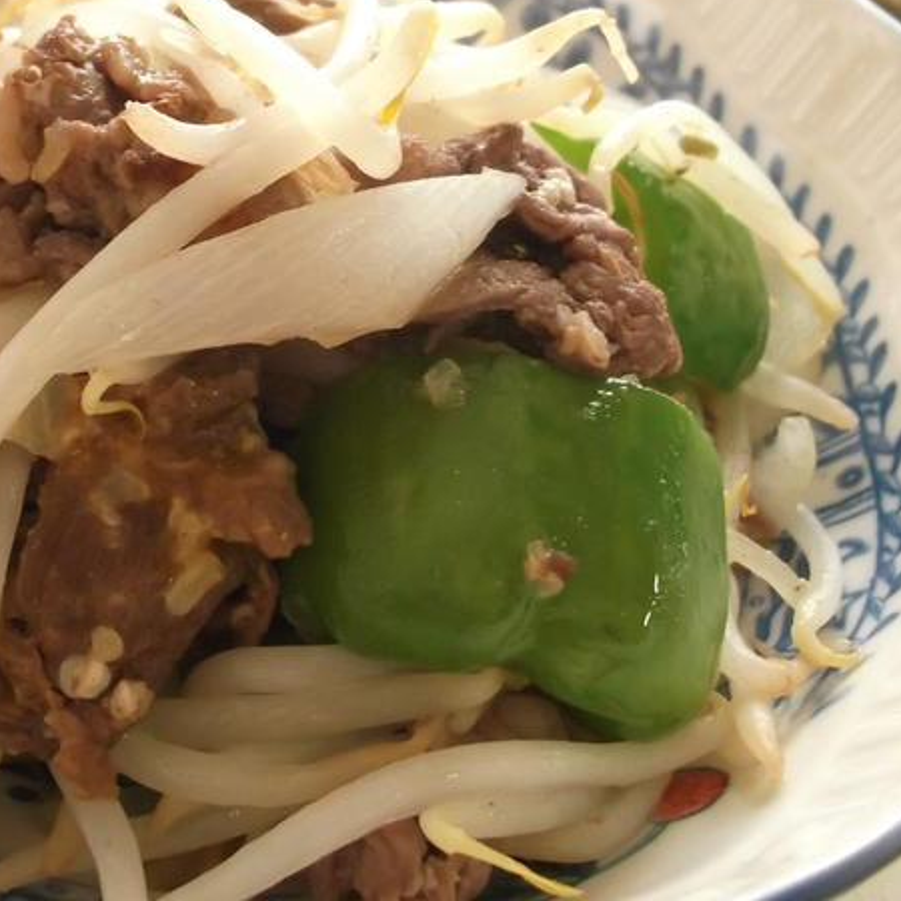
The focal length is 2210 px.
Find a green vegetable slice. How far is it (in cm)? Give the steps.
Position in the image: (519, 531)
Opposite edges: (299, 455), (723, 603)
Size in the image = √((723 - 299)² + (603 - 455)²) = 449 px
True size ≈ 4.1 cm
Depth = focal length · true size / size in the image = 2210 · 4.1 / 449 = 20.2 cm
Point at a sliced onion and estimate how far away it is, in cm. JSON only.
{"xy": [239, 299], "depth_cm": 19.7}
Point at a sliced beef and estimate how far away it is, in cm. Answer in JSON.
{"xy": [85, 563], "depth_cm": 20.0}
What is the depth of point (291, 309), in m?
0.197
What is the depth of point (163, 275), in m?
0.197
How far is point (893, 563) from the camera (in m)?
0.222
